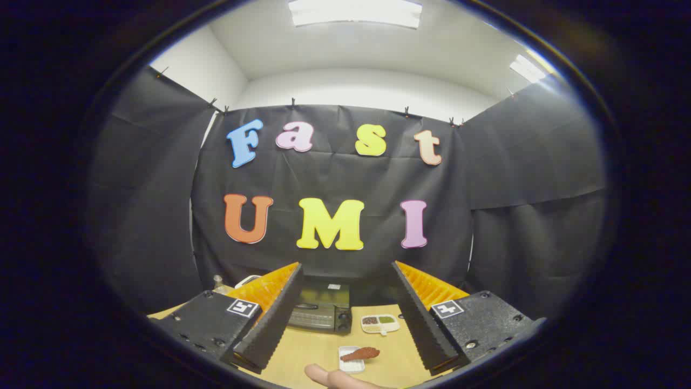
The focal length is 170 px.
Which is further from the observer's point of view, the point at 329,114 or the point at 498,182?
the point at 329,114

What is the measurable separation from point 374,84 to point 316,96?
2.328 ft

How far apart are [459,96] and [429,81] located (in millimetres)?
469

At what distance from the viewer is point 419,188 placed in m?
0.940

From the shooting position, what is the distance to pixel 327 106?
101.2 cm

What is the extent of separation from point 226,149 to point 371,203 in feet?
3.352

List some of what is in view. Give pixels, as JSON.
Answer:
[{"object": "small white tray", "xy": [351, 363]}, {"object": "worktop", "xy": [307, 351]}]

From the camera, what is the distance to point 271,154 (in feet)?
3.016

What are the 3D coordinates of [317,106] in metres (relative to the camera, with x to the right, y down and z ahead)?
(-0.221, -0.698, 1.006)

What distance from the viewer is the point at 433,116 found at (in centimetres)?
110.1

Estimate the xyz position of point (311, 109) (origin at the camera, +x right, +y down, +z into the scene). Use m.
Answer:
(-0.257, -0.660, 1.000)

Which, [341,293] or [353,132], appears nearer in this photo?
[341,293]

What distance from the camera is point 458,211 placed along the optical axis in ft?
2.997

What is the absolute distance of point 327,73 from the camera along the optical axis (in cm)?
164.3

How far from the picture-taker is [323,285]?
31.85 inches

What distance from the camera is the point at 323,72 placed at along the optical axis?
164.8cm

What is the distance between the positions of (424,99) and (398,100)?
367 mm

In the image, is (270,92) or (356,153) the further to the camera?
(270,92)
